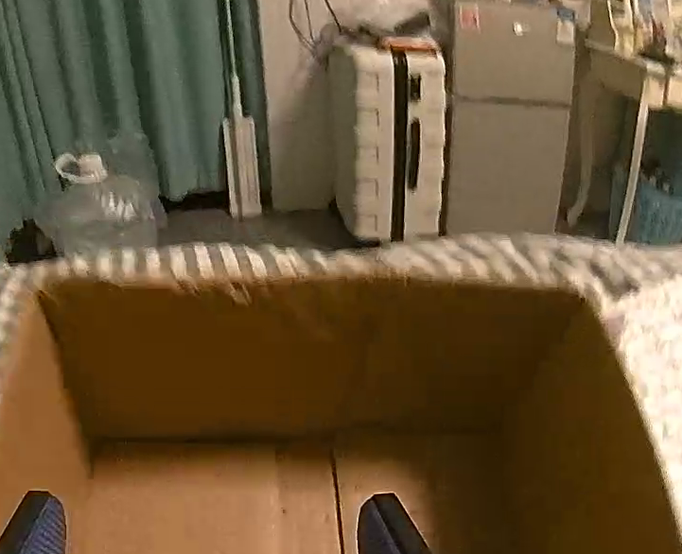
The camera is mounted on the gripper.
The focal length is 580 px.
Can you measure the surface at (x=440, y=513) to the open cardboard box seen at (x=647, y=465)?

Roughly 0.112 m.

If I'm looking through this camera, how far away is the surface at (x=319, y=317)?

It's 0.218 m away.

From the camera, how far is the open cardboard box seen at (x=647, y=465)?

0.179 m, roughly.

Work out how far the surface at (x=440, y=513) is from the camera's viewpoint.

Roughly 0.259 m.

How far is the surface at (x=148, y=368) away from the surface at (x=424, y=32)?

About 1.545 m apart.

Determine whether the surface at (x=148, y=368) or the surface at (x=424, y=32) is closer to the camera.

Should be the surface at (x=148, y=368).

